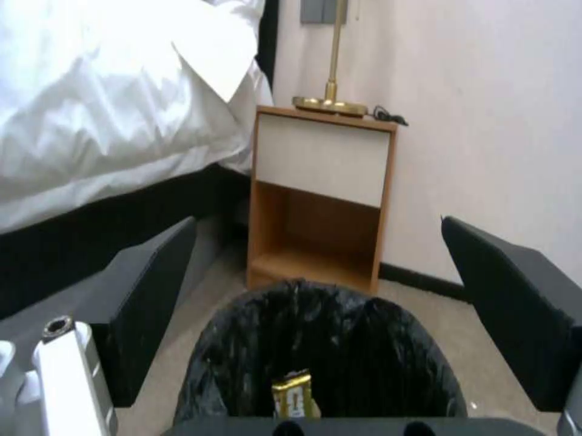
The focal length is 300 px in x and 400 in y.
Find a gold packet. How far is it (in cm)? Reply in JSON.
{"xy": [293, 393], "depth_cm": 36.5}
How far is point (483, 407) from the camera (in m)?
0.665
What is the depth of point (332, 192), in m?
0.816
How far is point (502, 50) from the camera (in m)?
0.897
